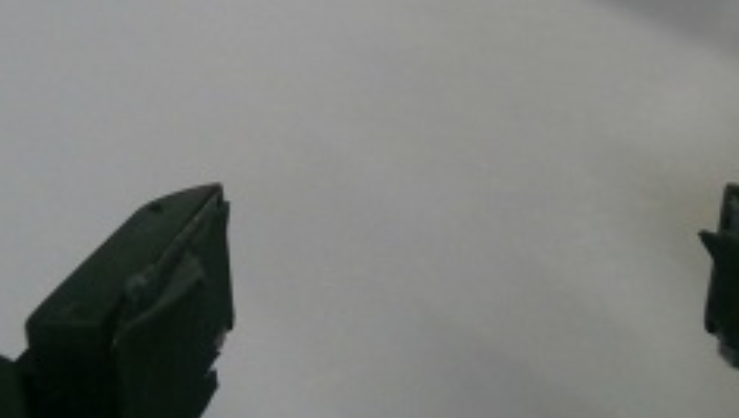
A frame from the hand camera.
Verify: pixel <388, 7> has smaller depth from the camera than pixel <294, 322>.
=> no
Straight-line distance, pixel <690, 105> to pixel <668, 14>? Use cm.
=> A straight line from pixel <690, 105> to pixel <668, 14> would be 3.2 centimetres long.
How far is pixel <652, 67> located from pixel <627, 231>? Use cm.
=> Taking depth into account, pixel <652, 67> and pixel <627, 231> are 5.2 centimetres apart.
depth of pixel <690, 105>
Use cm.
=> From the viewpoint of this photo, pixel <690, 105> is 18.2 centimetres away.
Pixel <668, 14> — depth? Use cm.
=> Along the camera's viewing axis, pixel <668, 14> is 19.5 centimetres out.
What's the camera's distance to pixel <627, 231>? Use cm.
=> Looking through the camera, pixel <627, 231> is about 17.0 centimetres away.
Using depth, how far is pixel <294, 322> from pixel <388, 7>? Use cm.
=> The direct distance between pixel <294, 322> and pixel <388, 7> works out to 10.1 centimetres.
